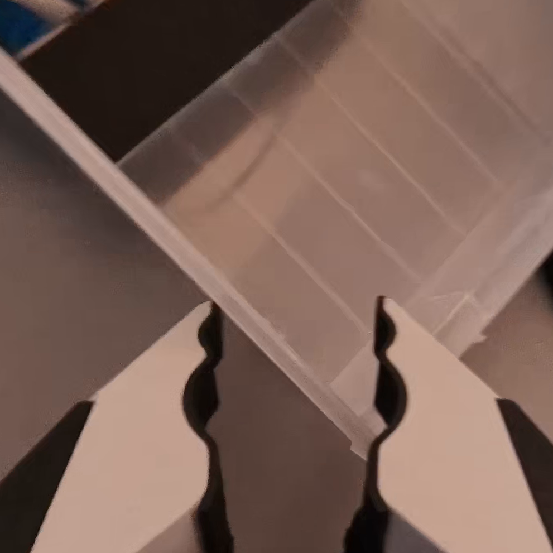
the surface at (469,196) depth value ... 229 mm
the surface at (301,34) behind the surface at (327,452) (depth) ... 40 mm
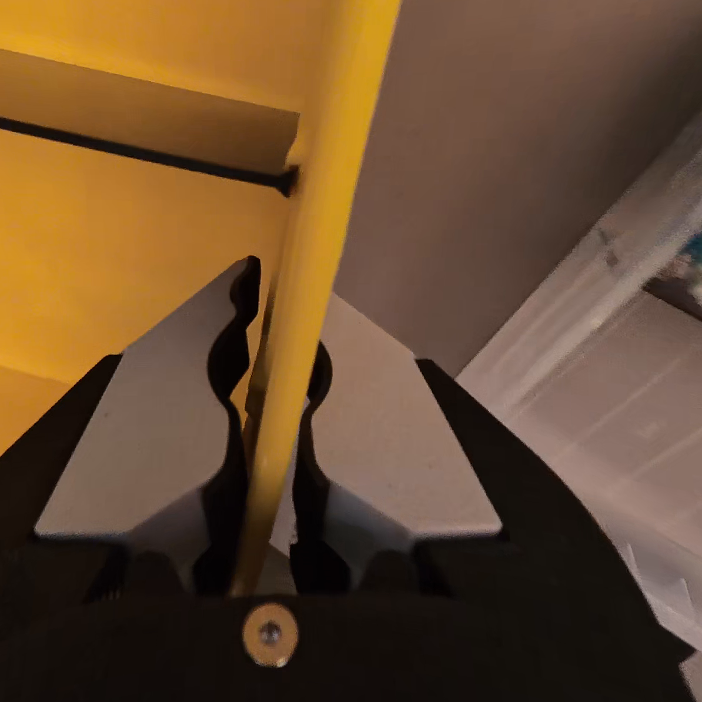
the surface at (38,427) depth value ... 75 mm
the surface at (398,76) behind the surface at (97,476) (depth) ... 160 mm
